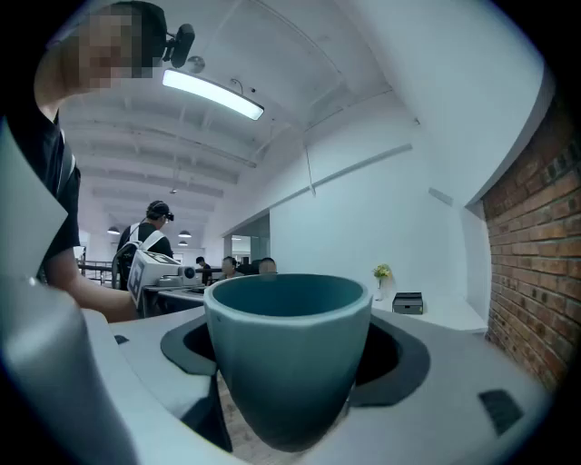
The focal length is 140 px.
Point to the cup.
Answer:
(286, 355)

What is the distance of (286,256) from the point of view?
2.09m

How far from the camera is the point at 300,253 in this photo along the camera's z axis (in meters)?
1.89

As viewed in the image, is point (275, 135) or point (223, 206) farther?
point (223, 206)

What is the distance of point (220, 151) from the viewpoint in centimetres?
238.5

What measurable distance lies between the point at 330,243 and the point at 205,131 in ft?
9.32

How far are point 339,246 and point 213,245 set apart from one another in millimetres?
5390

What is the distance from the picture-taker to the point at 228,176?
3.70 meters

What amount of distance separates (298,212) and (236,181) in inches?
115.93

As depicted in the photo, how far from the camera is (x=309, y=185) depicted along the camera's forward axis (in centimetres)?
180.1

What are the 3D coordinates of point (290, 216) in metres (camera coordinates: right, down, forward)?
(-0.029, -0.271, 2.124)

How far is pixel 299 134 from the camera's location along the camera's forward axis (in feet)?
6.57

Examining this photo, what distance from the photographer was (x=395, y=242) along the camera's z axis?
1.06 metres

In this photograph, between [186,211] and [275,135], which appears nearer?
[275,135]

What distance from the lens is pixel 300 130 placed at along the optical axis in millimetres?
1929

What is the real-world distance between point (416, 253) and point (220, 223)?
215.01 inches

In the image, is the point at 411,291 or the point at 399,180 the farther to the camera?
the point at 399,180

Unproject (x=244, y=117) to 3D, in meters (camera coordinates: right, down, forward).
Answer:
(-0.814, -2.009, 1.875)
